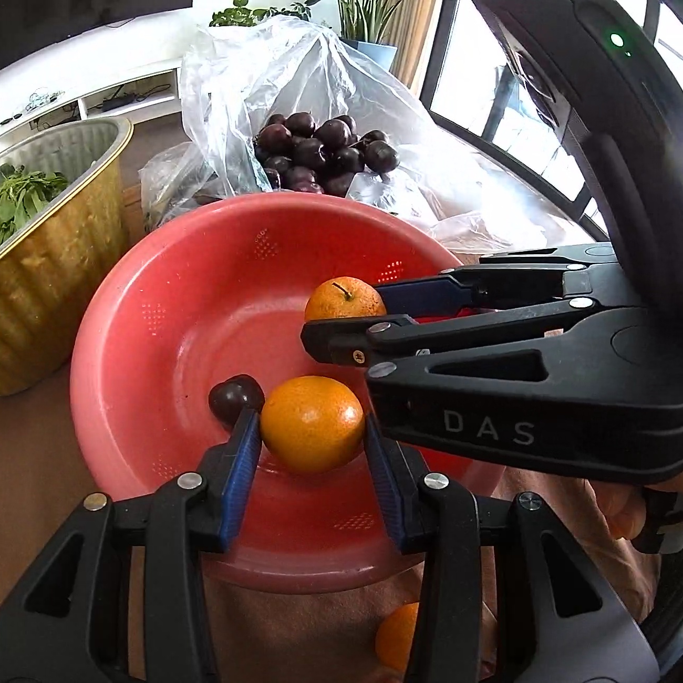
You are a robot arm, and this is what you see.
Quick one: depth of the orange at (311, 418)?
A. 10.5 cm B. 5.1 cm

A

For my lab report, what is the width of the orange at (311, 418)?
A. 8.6 cm B. 13.1 cm C. 5.6 cm D. 3.7 cm

D

i need the depth for the red colander bowl
A. 4.1 cm B. 1.9 cm C. 8.6 cm D. 18.1 cm

D

